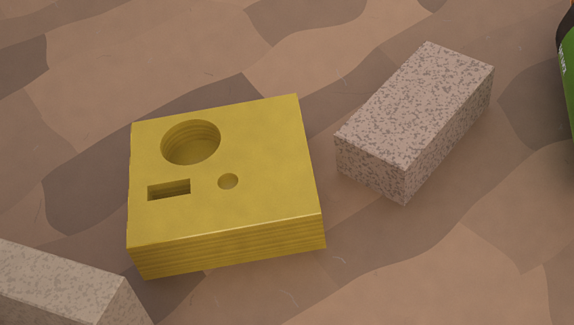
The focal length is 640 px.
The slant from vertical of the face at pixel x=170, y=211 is 90 deg.
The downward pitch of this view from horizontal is 49 deg.
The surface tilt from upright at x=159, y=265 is 0 deg.
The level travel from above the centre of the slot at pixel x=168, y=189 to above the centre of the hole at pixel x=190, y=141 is 3.1 cm.
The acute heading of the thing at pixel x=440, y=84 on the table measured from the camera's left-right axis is 50 deg.
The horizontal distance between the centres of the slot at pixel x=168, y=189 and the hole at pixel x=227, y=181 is 2.8 cm.
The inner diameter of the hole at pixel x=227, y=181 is 1.0 cm.
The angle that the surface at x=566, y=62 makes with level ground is 80 deg.
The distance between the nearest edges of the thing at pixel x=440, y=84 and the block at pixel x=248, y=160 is 1.3 cm.
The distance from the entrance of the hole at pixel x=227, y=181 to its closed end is 0.4 cm.
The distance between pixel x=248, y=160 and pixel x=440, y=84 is 10.5 cm.
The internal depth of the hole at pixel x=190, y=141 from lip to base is 1.6 cm.
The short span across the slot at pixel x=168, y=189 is 0.9 cm.
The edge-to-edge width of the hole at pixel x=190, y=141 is 3.1 cm.
